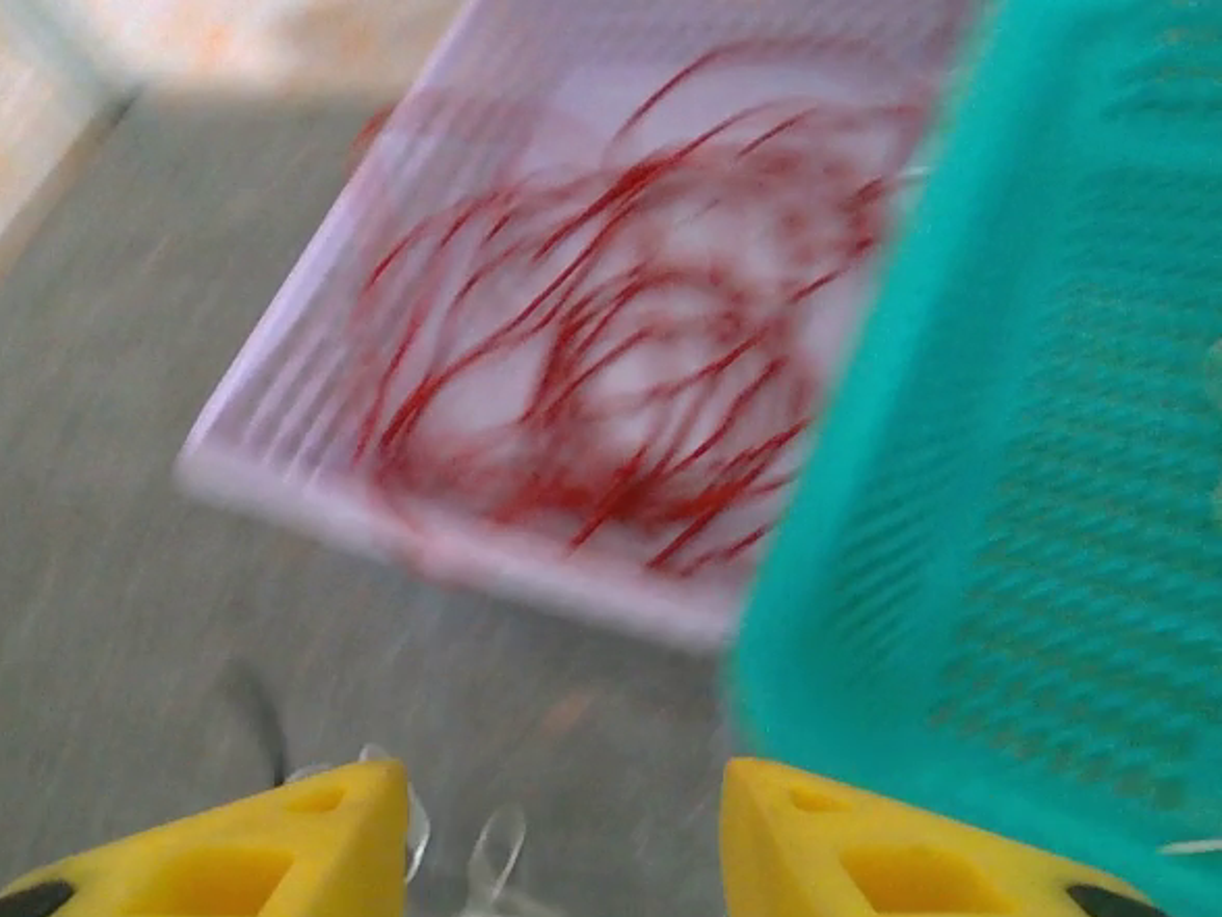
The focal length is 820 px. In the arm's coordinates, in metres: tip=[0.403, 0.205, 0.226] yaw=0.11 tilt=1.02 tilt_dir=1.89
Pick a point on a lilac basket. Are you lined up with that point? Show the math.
Lilac basket: at (516, 354)
Where the gripper would land if lowered vertically: (767, 907)
Gap right in the image ≈ -0.089 m
Gap up in the image ≈ 0.240 m
Image right, in the arm's axes = (cos(yaw), sin(yaw)) = (cos(0.11), sin(0.11)) = (0.994, 0.110)
Image up, in the arm's axes = (-sin(yaw), cos(yaw)) = (-0.110, 0.994)
Move = gap right × image right + gap up × image up = -0.089 × (0.994, 0.110) + 0.240 × (-0.110, 0.994) = (-0.115, 0.229) m
Target = tip + move = (0.403, 0.205) + (-0.115, 0.229) = (0.288, 0.434) m
Distance to move = √((-0.115)² + 0.229²) = 0.256 m
Lined up (within 0.02 m)? 0.256 ≥ 0.02, so no
